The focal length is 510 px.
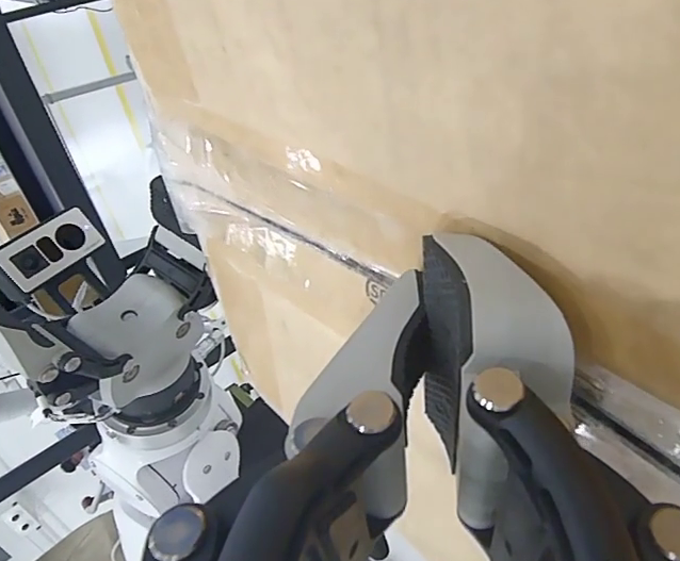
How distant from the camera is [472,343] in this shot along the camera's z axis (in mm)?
87

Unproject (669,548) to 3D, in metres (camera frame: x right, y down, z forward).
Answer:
(0.041, 0.035, 0.060)

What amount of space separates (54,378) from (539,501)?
0.921 feet

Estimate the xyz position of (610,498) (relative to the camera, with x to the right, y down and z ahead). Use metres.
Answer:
(0.035, 0.030, 0.065)

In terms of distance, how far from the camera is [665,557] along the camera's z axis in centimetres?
6.0

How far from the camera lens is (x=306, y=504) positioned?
72mm

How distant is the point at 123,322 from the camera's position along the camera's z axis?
1.069 ft

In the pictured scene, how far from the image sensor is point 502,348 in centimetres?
8.7

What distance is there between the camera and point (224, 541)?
75 millimetres

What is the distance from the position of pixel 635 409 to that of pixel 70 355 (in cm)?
27.5

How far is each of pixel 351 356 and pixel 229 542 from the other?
37 mm

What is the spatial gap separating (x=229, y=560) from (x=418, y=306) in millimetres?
57

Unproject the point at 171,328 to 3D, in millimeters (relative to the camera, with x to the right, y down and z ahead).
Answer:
(-100, 30, 336)

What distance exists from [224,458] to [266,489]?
14.76 inches

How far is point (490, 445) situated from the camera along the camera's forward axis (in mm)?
79

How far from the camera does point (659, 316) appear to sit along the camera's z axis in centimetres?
8.0

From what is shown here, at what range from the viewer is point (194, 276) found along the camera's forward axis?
33.6cm
